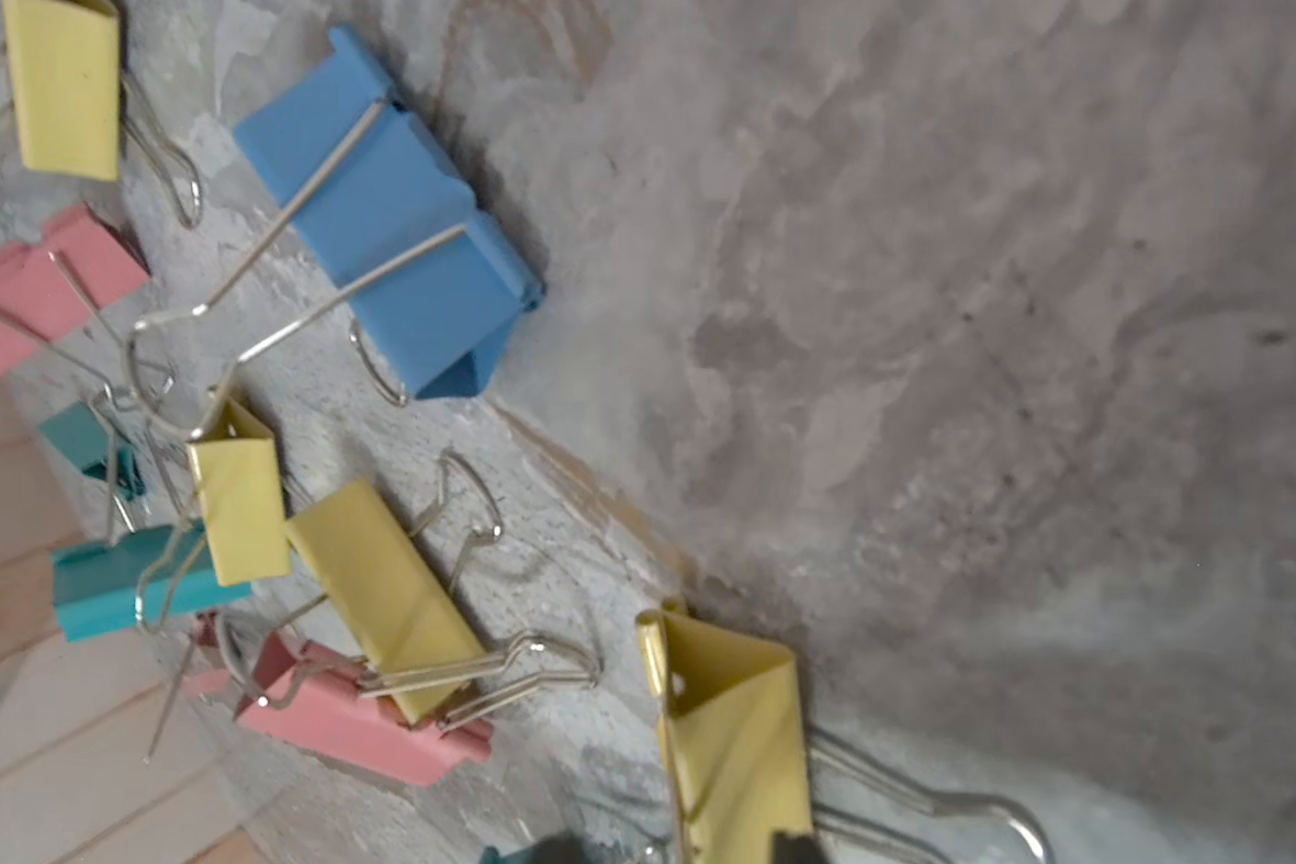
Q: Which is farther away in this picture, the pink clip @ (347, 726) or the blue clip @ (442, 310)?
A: The pink clip
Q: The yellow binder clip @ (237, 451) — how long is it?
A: 2 inches
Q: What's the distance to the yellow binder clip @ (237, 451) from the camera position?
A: 8 inches
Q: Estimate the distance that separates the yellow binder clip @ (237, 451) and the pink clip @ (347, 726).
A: 3 inches
